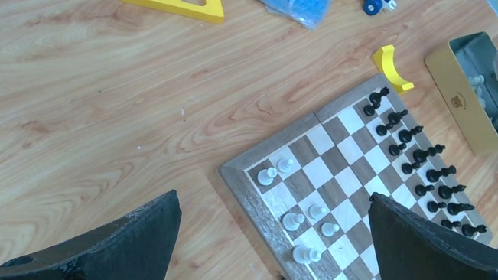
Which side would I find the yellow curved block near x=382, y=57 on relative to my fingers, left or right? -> Right, I think.
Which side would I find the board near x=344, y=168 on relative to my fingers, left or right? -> Right, I think.
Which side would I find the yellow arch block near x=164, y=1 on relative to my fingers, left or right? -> Left, I think.
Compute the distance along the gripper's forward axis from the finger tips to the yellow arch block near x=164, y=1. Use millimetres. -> Something like 322 millimetres.
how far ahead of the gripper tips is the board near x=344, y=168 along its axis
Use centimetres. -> 17.2 centimetres.
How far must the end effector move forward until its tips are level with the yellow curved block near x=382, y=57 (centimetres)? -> Close to 35.8 centimetres.
